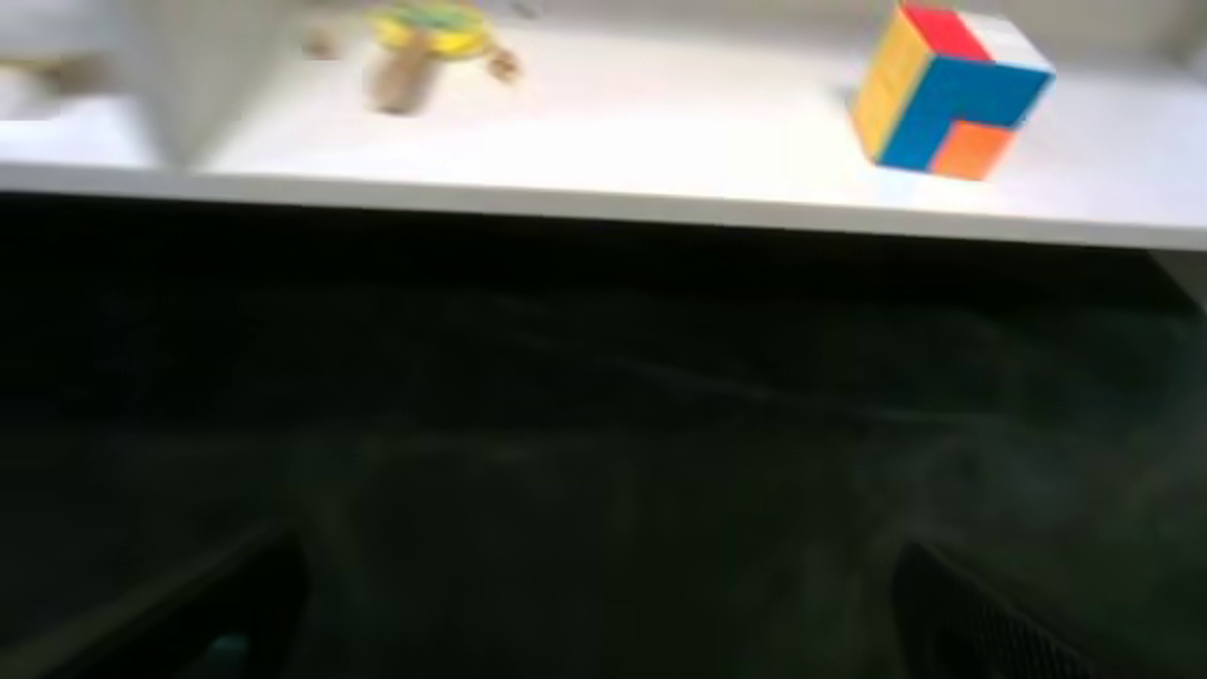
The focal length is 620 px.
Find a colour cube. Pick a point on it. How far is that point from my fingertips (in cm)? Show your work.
Where the fingertips would meet: pixel (602, 535), depth ≈ 9.9 cm
Colour cube: pixel (962, 72), depth ≈ 22.3 cm
Ahead = object depth − fingertip depth = 22.3 − 9.9 = 12.4 cm
Right of the fingertips ≈ 13.2 cm
Down from the fingertips ≈ -13.0 cm
Distance = √(ahead² + right² + down²) = √(12.4² + 13.2² + (-13.0)²) = 22.3 cm
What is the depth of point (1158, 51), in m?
0.42
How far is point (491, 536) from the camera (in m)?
0.23
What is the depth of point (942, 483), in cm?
26.8
